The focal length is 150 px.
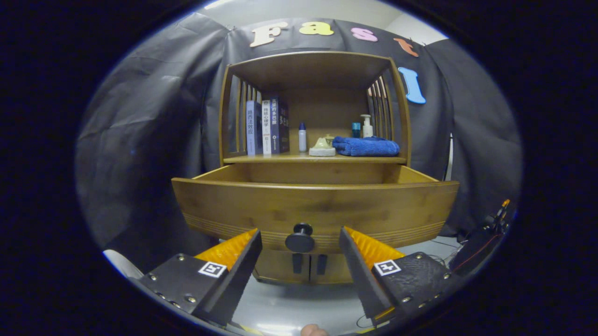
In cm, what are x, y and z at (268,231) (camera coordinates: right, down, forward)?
(-5.0, 10.0, 21.4)

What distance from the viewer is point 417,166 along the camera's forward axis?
682 millimetres

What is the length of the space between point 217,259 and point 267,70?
606mm

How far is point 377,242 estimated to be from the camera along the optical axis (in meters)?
0.105

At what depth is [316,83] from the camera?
1.887 ft

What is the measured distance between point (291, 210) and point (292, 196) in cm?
2.3

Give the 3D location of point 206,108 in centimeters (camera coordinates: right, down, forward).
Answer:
(-50.7, -40.2, 62.1)

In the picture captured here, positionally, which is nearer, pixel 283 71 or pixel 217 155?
pixel 283 71

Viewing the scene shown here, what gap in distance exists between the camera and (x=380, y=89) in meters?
0.444

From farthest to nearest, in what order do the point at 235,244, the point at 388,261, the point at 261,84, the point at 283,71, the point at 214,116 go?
the point at 214,116 > the point at 261,84 > the point at 283,71 > the point at 235,244 > the point at 388,261

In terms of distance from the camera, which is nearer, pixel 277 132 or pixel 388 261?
pixel 388 261

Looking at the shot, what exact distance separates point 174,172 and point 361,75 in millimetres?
923

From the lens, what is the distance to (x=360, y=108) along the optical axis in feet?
2.101

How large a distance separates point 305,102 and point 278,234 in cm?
67.6

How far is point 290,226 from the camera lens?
0.669 feet

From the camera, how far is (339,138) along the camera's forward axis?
490 millimetres

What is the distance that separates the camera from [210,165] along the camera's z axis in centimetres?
68.9

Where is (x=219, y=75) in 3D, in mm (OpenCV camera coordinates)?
(-461, -631, 582)

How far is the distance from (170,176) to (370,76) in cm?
97.5

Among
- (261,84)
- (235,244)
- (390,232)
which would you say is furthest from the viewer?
(261,84)

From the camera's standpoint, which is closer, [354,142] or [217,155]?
[354,142]

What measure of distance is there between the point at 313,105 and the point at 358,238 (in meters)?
0.703

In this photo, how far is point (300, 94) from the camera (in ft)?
2.156
